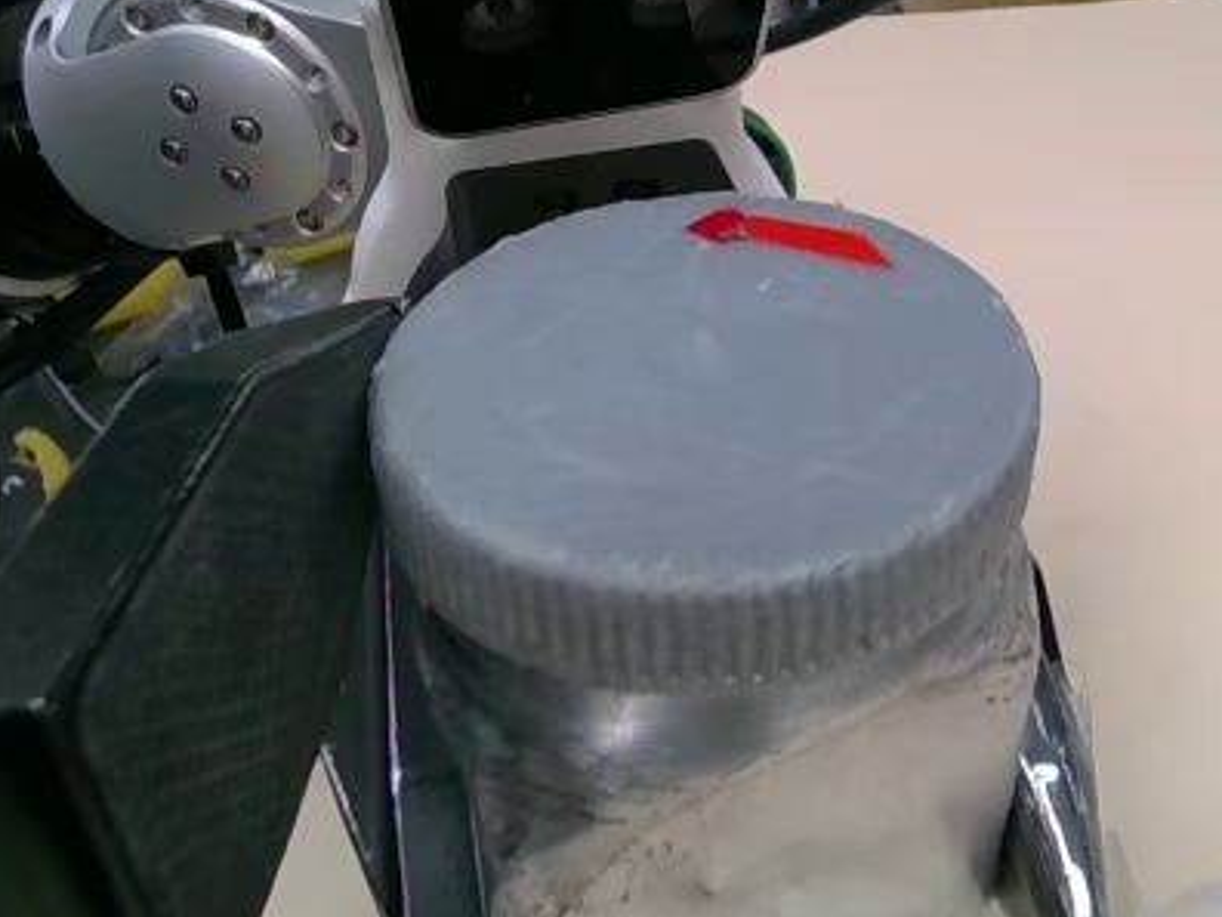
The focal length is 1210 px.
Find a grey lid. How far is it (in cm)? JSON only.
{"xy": [680, 458], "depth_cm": 7.8}
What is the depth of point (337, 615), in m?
0.078
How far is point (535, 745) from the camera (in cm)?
8.2
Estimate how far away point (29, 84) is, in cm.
21.9
